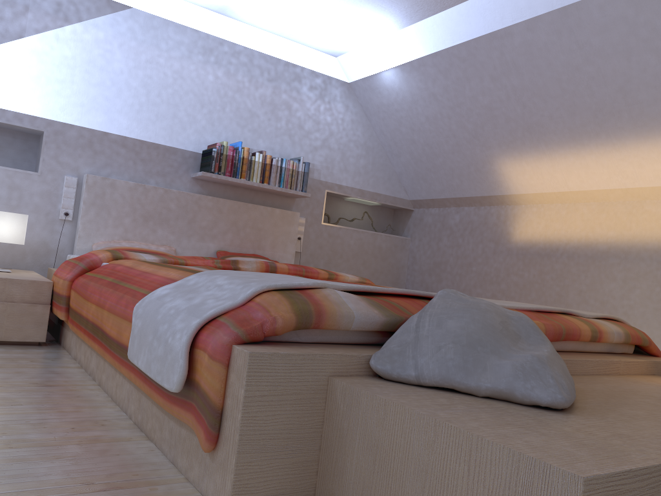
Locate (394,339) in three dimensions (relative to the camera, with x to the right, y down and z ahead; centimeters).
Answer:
(16, 23, 144)

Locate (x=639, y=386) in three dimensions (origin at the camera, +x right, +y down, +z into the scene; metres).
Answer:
(0.97, 0.43, 1.79)

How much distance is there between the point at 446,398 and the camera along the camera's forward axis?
1.23 meters

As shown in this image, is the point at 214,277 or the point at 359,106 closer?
the point at 214,277

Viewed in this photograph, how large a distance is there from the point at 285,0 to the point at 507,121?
69.8 inches

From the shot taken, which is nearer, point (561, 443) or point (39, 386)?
point (561, 443)

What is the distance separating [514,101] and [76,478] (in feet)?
11.6

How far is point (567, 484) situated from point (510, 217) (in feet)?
12.8

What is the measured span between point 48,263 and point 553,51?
347 cm

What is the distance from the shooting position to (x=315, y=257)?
4.89 meters

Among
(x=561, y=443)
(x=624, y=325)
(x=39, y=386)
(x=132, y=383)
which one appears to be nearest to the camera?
(x=561, y=443)

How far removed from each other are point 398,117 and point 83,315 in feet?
10.6

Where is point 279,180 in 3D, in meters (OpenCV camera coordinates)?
(-0.39, -0.52, 4.45)

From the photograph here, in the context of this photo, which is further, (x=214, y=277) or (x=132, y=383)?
(x=132, y=383)

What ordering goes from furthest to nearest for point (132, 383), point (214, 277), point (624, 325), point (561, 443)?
point (624, 325) > point (132, 383) > point (214, 277) > point (561, 443)

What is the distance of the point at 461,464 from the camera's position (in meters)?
0.98

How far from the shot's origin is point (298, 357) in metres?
1.28

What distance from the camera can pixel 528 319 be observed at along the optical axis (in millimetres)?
1584

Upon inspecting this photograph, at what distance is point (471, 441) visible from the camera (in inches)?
38.0

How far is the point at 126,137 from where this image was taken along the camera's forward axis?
13.1ft

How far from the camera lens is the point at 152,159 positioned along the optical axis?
13.4 ft

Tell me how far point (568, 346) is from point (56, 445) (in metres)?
1.68

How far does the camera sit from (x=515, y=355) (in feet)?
4.43
